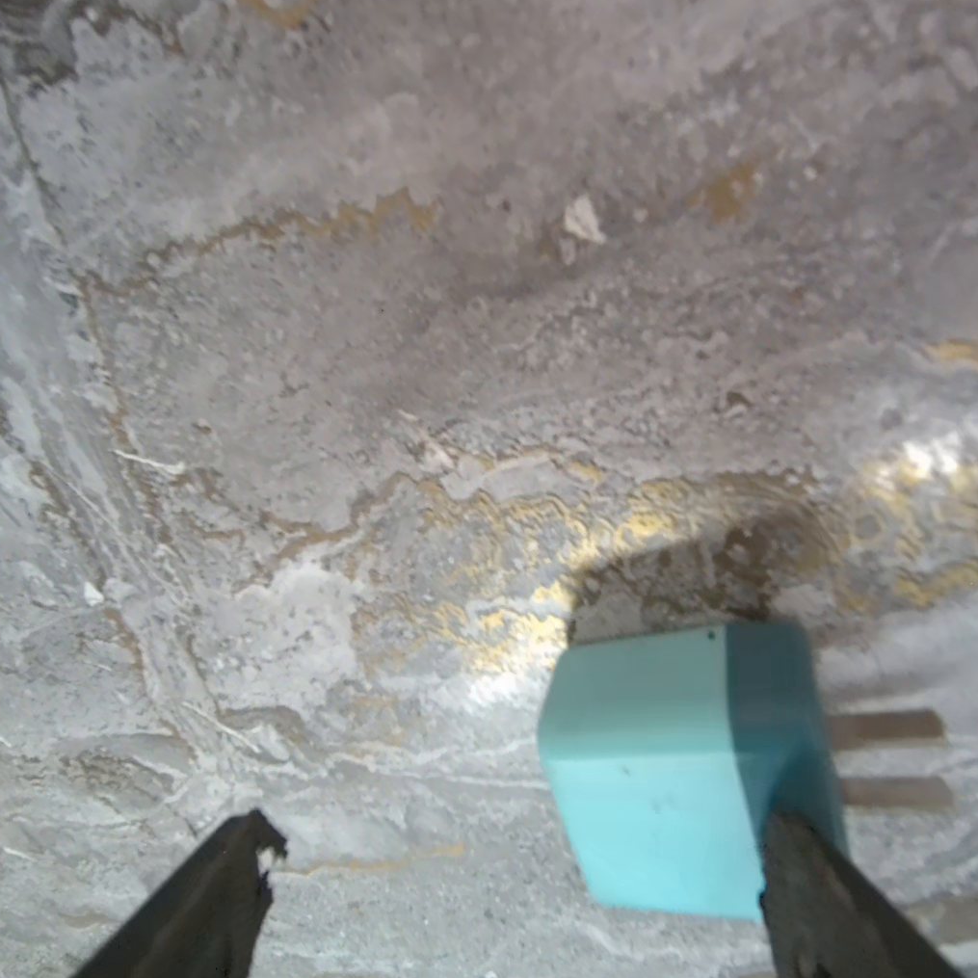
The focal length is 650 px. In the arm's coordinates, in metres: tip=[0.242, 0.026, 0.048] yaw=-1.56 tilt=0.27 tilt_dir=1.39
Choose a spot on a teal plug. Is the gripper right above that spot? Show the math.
Teal plug: at (663, 766)
Spot straight below the gripper: (553, 779)
Error right in the picture ≈ 0.017 m
Error up in the picture ≈ 0.008 m
Picture right, in the arm's axes = (cos(yaw), sin(yaw)) = (cos(-1.56), sin(-1.56)) = (0.011, -1.000)
Picture up, in the arm's axes = (-sin(yaw), cos(yaw)) = (1.000, 0.011)
Move = error right · picture right + error up · picture up = 0.017 · (0.011, -1.000) + 0.008 · (1.000, 0.011) = (0.008, -0.017) m
Goal = tip + move = (0.242, 0.026) + (0.008, -0.017) = (0.250, 0.009) m
Distance to move = √(0.008² + (-0.017)²) = 0.019 m
Lined up (within 0.02 m)? 0.019 < 0.02, so yes
